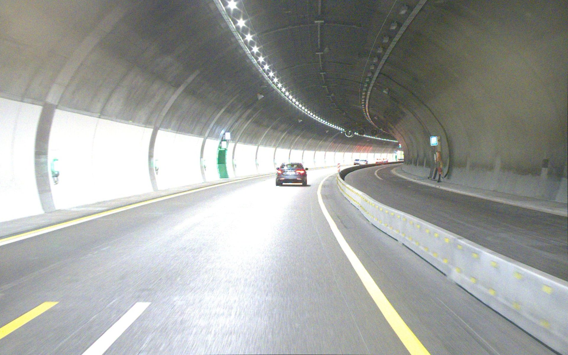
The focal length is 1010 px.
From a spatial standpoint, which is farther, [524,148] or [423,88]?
[423,88]

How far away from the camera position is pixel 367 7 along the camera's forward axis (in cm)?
4348

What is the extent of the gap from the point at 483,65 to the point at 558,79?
9.08 m

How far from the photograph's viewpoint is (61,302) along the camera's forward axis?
10.9 meters

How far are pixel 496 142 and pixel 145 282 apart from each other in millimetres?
41036

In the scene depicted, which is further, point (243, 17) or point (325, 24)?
point (325, 24)

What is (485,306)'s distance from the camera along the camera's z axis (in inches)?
423

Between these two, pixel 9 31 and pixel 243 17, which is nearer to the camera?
pixel 9 31

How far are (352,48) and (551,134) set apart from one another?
22522mm

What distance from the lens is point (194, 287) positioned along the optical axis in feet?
40.1

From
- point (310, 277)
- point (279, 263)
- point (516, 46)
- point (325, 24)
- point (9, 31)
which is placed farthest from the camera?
point (325, 24)

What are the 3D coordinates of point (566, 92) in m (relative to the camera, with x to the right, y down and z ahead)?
(9.81, -2.79, 35.01)

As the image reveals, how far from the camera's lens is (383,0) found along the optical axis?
40.6 metres

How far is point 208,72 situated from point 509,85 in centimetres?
1525

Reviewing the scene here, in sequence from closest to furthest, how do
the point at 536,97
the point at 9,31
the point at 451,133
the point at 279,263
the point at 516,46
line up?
the point at 279,263, the point at 9,31, the point at 516,46, the point at 536,97, the point at 451,133

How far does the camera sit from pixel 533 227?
23.9 meters

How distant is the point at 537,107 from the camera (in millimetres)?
40055

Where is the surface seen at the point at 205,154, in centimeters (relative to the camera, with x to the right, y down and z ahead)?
(-505, -128, 6685)

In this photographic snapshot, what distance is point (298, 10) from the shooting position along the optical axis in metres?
44.3

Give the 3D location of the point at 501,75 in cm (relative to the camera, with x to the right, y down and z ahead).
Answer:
(915, -409, 4233)

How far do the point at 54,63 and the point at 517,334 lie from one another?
64.9 ft

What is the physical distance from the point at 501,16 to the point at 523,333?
26250mm

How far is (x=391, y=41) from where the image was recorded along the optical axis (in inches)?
1996
